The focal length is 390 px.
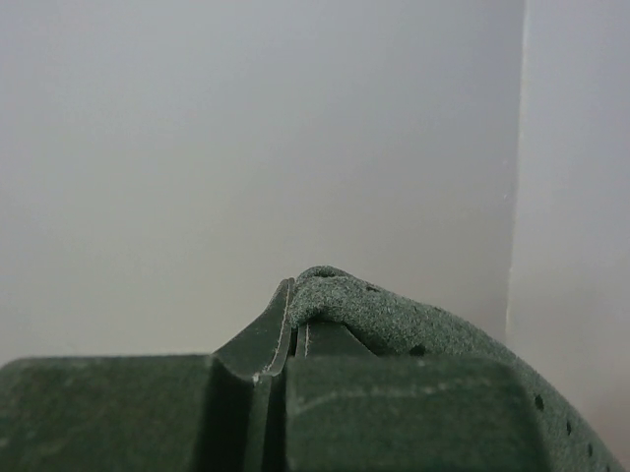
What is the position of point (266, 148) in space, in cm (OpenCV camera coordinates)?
(-4.6, -8.0, 34.9)

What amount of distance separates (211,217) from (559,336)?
43.1 centimetres

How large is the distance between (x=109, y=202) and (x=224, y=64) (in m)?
0.160

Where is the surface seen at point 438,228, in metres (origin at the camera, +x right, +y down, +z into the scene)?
(0.139, -0.011, 0.444)

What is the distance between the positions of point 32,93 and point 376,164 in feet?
0.943

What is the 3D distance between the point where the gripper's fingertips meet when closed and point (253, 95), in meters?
0.226

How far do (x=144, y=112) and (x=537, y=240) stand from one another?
1.413 ft

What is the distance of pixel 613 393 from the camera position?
0.405 metres

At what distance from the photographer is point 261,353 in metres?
0.081

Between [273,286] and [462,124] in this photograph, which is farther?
[273,286]

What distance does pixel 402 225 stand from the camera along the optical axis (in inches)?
16.95

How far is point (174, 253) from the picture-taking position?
386 millimetres

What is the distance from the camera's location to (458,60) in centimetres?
34.4

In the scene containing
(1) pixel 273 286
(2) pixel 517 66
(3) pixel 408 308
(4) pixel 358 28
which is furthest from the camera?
(1) pixel 273 286

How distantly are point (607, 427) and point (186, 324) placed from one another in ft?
1.608

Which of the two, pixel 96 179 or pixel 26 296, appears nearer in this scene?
pixel 96 179

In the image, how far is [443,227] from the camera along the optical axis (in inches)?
17.52

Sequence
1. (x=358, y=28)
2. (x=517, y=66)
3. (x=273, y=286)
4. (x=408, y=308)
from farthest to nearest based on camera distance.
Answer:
(x=273, y=286), (x=517, y=66), (x=358, y=28), (x=408, y=308)

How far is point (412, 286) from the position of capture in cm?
48.7

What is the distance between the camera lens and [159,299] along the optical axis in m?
0.412

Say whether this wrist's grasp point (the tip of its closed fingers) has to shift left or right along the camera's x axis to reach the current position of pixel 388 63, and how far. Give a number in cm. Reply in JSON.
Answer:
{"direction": "right", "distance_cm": 6.7}

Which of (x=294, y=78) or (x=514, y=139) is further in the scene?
(x=514, y=139)

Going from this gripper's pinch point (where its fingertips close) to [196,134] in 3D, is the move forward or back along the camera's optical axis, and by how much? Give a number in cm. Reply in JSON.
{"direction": "forward", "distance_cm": 17.9}

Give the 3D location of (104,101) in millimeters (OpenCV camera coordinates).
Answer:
(-165, -106, 296)

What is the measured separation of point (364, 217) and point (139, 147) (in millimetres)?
226

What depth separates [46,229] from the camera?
0.345 meters

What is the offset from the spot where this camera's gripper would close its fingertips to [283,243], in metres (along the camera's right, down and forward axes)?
(-0.029, -0.014, 0.259)
